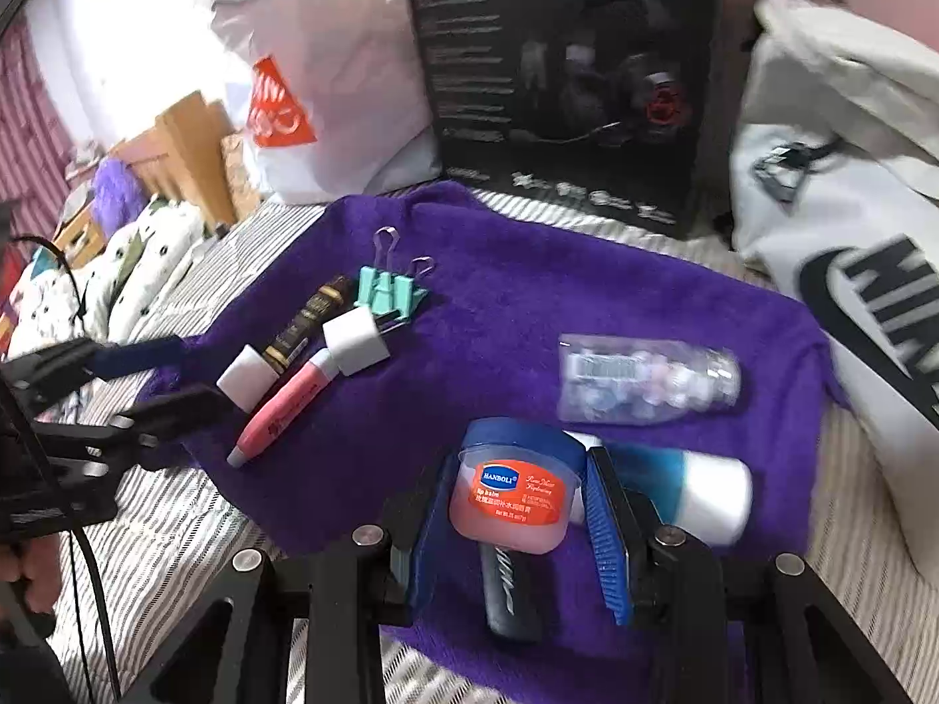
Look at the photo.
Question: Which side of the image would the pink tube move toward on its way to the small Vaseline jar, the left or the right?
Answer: Right

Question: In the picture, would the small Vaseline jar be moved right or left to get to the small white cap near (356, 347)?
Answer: Left

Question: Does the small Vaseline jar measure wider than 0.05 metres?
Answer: No

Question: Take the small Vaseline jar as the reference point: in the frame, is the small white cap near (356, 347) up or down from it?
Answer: Up

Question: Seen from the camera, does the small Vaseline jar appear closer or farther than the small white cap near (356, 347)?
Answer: Closer

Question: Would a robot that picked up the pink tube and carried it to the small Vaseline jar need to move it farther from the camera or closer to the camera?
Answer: Closer

